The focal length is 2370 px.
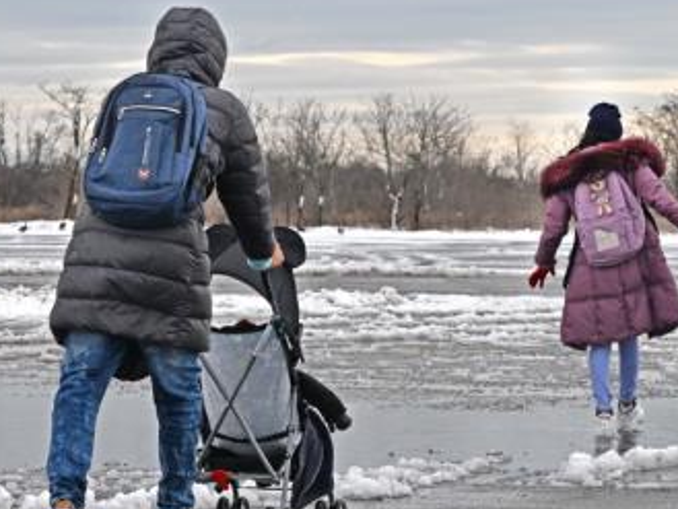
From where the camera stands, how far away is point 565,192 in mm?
13109

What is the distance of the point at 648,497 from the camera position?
10037mm

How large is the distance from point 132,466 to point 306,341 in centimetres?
942

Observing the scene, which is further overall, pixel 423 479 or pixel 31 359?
pixel 31 359

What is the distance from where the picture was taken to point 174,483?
815 centimetres

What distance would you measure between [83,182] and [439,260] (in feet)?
140

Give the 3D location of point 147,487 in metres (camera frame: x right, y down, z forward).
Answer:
(-0.81, 0.99, 10.03)

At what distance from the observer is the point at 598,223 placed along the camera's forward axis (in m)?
13.0

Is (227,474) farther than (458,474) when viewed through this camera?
No

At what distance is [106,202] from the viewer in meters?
7.76

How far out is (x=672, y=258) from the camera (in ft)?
185

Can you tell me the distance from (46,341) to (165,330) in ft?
39.9

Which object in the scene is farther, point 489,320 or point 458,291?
point 458,291

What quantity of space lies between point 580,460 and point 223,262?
2.75 meters

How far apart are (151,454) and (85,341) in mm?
3452

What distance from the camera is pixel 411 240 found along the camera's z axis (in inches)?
3081

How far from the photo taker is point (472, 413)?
45.0 feet

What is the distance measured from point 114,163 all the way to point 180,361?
2.44 ft

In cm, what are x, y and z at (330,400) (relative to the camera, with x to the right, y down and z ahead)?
(-3, 55, 892)

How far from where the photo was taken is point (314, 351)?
1898 cm

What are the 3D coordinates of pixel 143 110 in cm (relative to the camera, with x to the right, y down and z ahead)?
(-64, -47, 778)

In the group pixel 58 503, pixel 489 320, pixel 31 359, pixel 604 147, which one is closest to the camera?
pixel 58 503

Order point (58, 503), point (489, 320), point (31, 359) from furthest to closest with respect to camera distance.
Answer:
point (489, 320) → point (31, 359) → point (58, 503)
